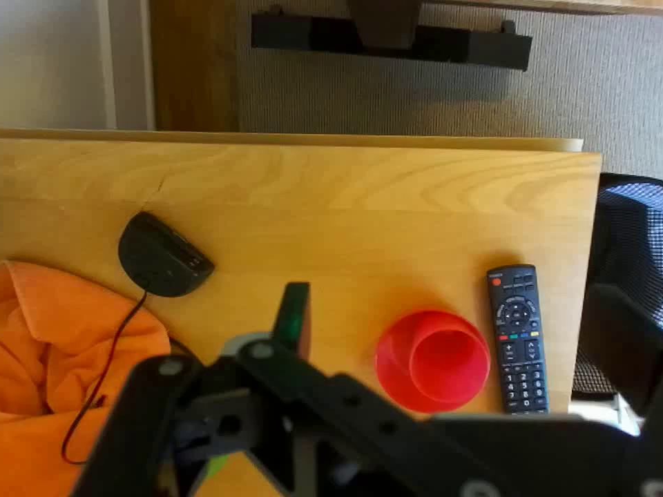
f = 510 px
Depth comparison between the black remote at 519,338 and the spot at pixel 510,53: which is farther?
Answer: the spot at pixel 510,53
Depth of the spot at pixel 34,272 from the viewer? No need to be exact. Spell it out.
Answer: sixty centimetres
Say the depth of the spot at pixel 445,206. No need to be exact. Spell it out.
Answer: fifty-four centimetres
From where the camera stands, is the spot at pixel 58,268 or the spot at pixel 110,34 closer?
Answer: the spot at pixel 58,268
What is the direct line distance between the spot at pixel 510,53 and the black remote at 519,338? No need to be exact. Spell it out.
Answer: eighty-one centimetres
